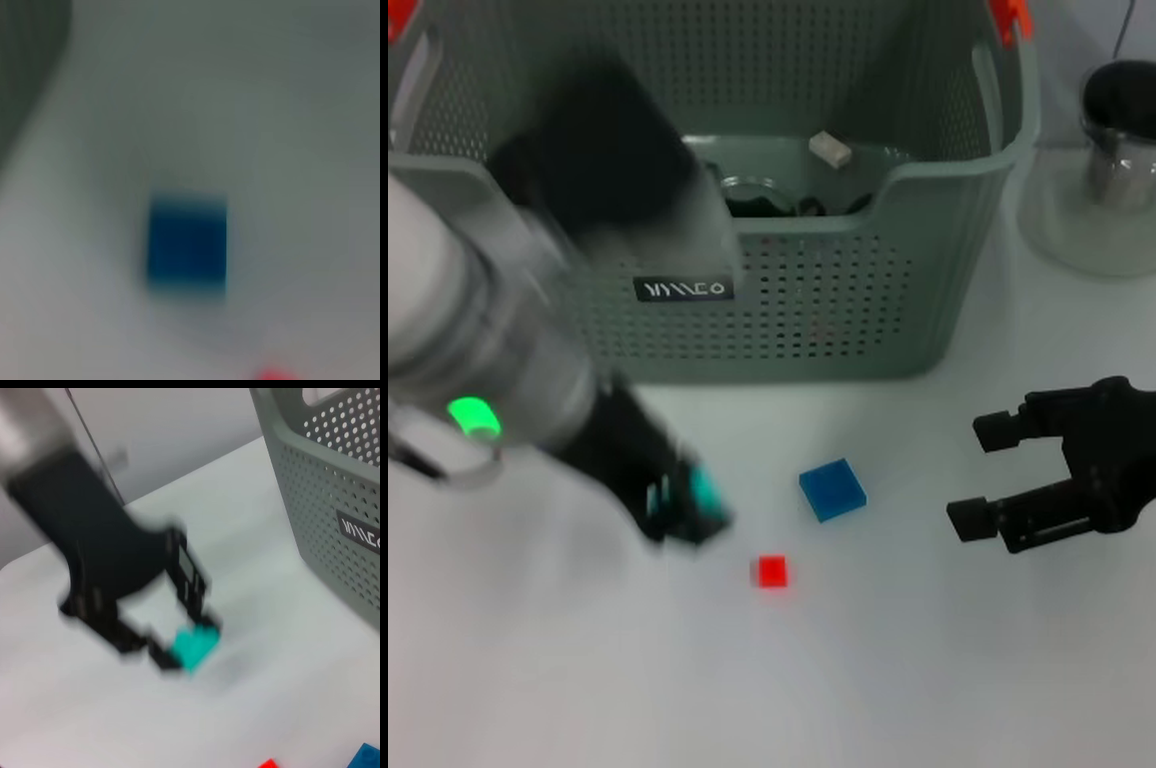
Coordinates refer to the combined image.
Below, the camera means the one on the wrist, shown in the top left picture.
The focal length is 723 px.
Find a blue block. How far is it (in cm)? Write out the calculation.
Position in the image: (186, 243)
Edge pixels: (185, 289), (191, 198)
Size in pixels = √((191 - 185)² + (289 - 198)²) = 91 px
True size ≈ 4.1 cm
Distance = focal length · true size / size in pixels = 723 · 4.1 / 91 = 32.6 cm
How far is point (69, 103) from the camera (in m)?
0.336
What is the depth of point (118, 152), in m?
0.328
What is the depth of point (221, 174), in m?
0.326
